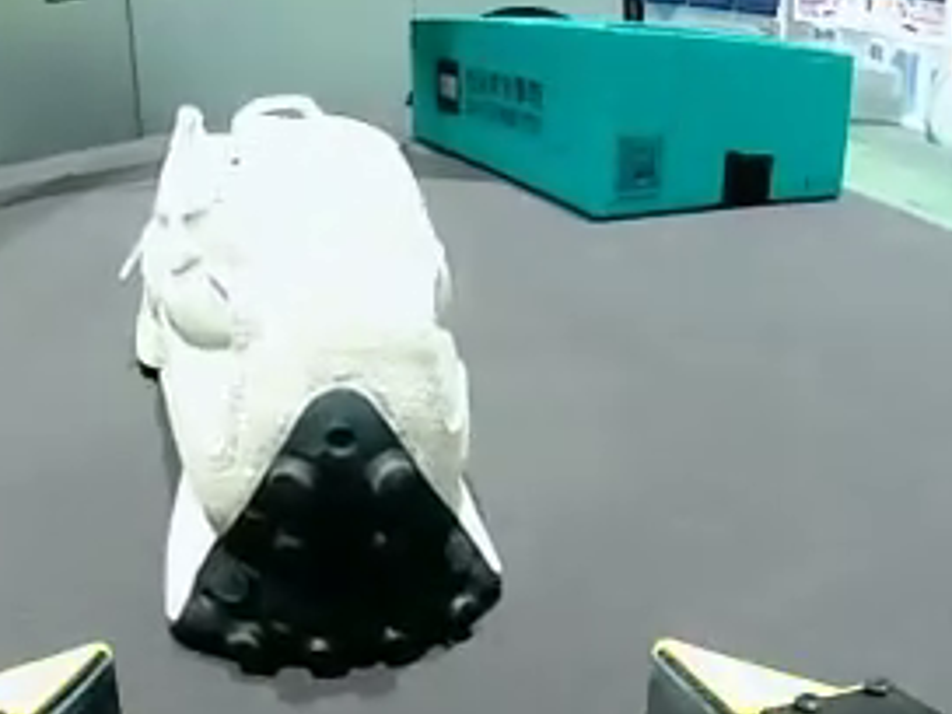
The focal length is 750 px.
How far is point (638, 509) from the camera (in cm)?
23.0
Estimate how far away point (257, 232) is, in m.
0.17
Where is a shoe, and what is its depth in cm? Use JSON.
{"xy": [334, 551], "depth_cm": 15.9}
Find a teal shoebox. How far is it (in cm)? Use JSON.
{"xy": [621, 120], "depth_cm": 47.7}
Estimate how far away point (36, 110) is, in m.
2.25
